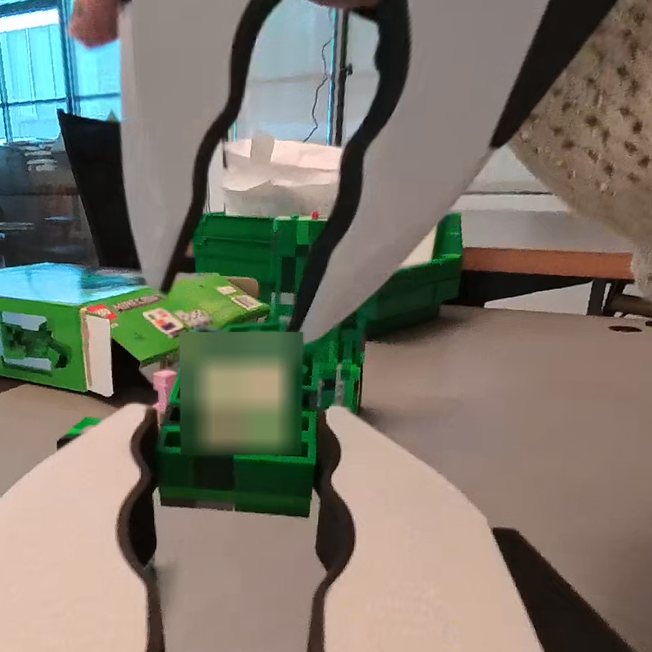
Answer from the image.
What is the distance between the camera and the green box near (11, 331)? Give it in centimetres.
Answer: 52.6 centimetres
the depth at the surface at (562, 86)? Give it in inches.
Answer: 9.3 inches
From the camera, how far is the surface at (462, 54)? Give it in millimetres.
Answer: 137 millimetres
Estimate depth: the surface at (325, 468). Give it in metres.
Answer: 0.111 metres
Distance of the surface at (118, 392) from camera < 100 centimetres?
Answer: Yes
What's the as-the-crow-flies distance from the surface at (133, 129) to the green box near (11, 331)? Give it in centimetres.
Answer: 46.4 centimetres
